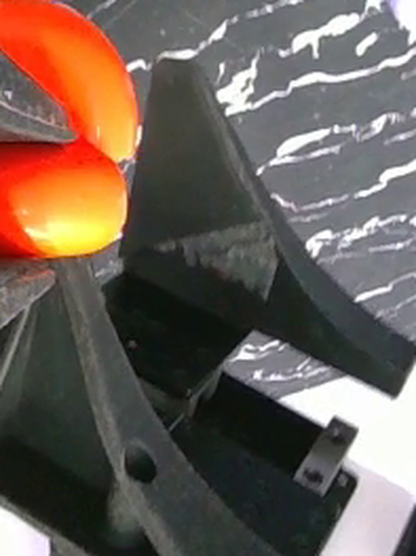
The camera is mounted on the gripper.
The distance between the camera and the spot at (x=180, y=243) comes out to 0.266 m.
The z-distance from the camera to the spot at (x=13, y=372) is 0.191 m.
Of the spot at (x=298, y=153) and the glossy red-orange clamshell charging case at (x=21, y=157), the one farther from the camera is the spot at (x=298, y=153).
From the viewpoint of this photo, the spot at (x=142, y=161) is 0.259 m away.
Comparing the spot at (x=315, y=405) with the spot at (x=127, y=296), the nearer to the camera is the spot at (x=127, y=296).
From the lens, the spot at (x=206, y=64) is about 0.335 m away.
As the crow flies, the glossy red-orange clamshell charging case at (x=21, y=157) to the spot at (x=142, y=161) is 0.126 m.
